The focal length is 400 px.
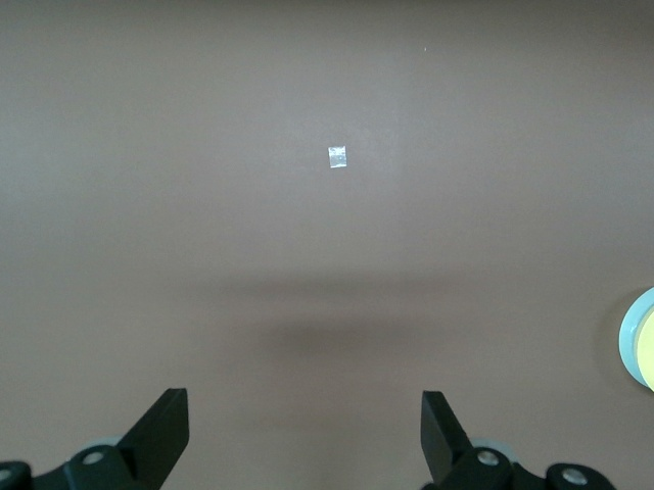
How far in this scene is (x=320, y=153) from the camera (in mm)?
577

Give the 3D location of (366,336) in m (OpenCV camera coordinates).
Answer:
(0.056, 0.135, 0.614)

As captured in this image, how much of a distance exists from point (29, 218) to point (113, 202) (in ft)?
0.45

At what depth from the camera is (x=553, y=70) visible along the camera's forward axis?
554mm

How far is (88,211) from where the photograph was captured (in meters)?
0.60

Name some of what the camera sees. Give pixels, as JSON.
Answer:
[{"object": "yellow plate", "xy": [646, 352]}]

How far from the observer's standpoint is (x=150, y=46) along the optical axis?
22.10 inches

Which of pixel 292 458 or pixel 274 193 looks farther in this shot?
pixel 292 458

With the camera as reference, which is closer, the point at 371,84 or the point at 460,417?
the point at 371,84

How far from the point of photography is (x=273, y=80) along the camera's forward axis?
0.56 meters

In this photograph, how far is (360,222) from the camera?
0.59 m

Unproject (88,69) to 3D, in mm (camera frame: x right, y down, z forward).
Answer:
(-350, -260, 568)

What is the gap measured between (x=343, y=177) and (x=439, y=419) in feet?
1.58

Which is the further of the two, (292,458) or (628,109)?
(292,458)

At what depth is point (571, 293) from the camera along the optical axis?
1.960 ft

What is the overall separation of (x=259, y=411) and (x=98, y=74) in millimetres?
566

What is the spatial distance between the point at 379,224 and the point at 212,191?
0.25 metres

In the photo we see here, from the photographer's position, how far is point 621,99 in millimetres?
556
